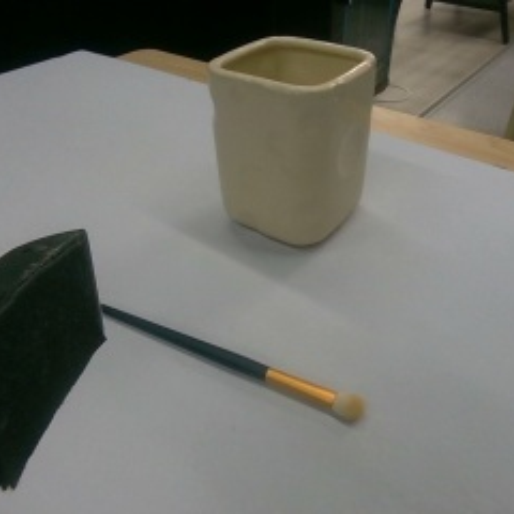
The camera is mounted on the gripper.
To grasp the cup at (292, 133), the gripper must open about 95 mm.
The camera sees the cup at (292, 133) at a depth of 251 mm.
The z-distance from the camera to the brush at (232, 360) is 235 mm.
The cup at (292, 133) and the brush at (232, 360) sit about 124 mm from each other.
